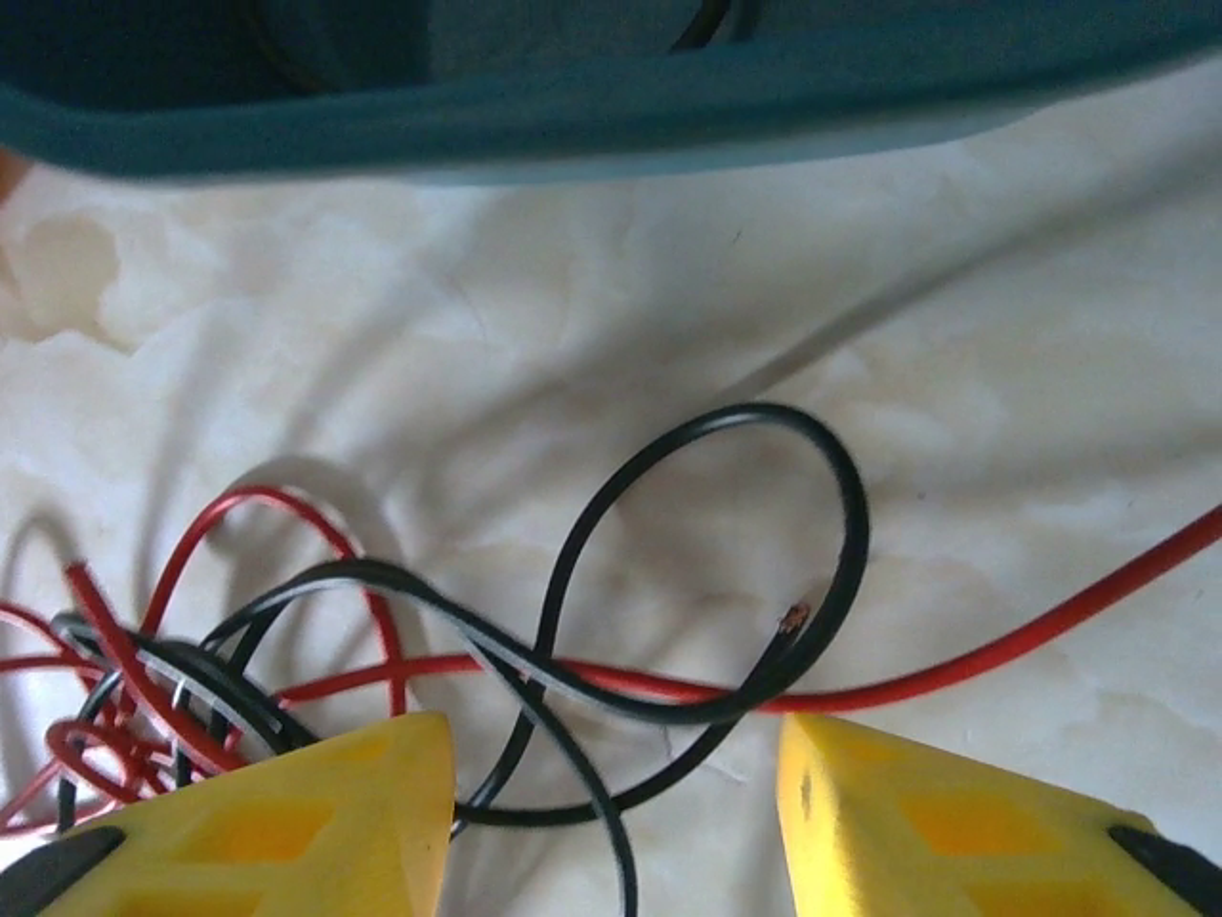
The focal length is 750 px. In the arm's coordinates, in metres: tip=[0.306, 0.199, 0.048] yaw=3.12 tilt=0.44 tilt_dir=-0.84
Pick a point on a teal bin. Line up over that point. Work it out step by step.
Teal bin: at (184, 90)
Where the gripper would land: (681, 643)
Gap right in the image ≈ -0.060 m
Gap up in the image ≈ 0.085 m
Image right, in the arm's axes = (cos(yaw), sin(yaw)) = (cos(3.12), sin(3.12)) = (-1.000, 0.022)
Image up, in the arm's axes = (-sin(yaw), cos(yaw)) = (-0.022, -1.000)
Move = gap right · image right + gap up · image up = -0.060 · (-1.000, 0.022) + 0.085 · (-0.022, -1.000) = (0.058, -0.086) m
Goal = tip + move = (0.306, 0.199) + (0.058, -0.086) = (0.364, 0.113) m
Distance to move = √(0.058² + (-0.086)²) = 0.104 m
Lined up to begin with (within 0.02 m)? 0.104 ≥ 0.02, so no
